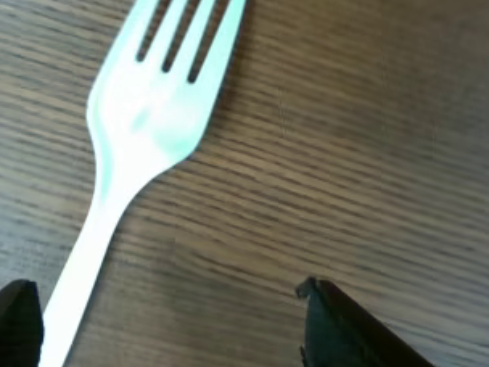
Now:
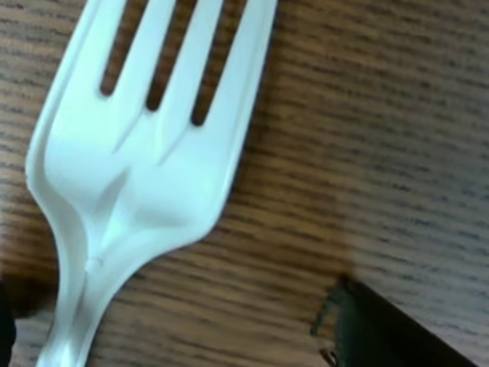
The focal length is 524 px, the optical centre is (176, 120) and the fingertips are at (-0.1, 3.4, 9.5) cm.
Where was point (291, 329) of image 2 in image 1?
[279, 251]
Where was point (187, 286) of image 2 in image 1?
[208, 213]
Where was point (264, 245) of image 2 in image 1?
[263, 185]
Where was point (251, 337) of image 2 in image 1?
[249, 255]
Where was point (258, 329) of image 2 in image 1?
[254, 249]
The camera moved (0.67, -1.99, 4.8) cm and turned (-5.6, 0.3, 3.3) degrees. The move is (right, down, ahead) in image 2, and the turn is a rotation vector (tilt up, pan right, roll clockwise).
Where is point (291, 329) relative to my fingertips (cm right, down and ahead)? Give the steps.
Same point in image 1: (279, 251)
Lens distortion: small
Corrected for the turn = (279, 251) rotated by (5.6, -0.3, -3.3) degrees = (280, 192)
Disparity in y = 192 - 329 = -137 px
Pixels from centre = 192 - 120 = 72 px
Depth = (focal length × move down - pixels from centre × move ahead) / disparity = (524 × (-1.99) - 72 × 4.8) / (-137) = (-1042.76 - 345.6) / (-137) = -1388.36 / (-137) = 10.1 cm
Right of the camera = (x - centre x) × depth / focal length = (291 - 176) × 10.1 / 524 = 2.2 cm
Down from the camera = (y - centre y) × depth / focal length = (329 - 120) × 10.1 / 524 = 4.0 cm
Offset = (right, down, depth) - fingertips = (2.2, 4.0, 10.1) - (-0.1, 3.4, 9.5) = (2.3, 0.6, 0.6) cm
If I closed now, would that point be between the fingertips? maybe
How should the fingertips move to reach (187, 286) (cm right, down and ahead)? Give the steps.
Same point in image 1: (208, 213)
Lens distortion: small
Corrected for the turn = (208, 213) rotated by (5.6, -0.3, -3.3) degrees = (209, 159)
Disparity in y = 159 - 286 = -127 px
Pixels from centre = 159 - 120 = 39 px
Depth = (focal length × move down - pixels from centre × move ahead) / disparity = (524 × (-1.99) - 39 × 4.8) / (-127) = (-1042.76 - 187.2) / (-127) = -1229.96 / (-127) = 9.7 cm
Right of the camera = (x - centre x) × depth / focal length = (187 - 176) × 9.7 / 524 = 0.2 cm
Down from the camera = (y - centre y) × depth / focal length = (286 - 120) × 9.7 / 524 = 3.1 cm
Offset = (right, down, depth) - fingertips = (0.2, 3.1, 9.7) - (-0.1, 3.4, 9.5) = (0.3, -0.3, 0.2) cm
If I closed now, would that point be between the fingertips? yes
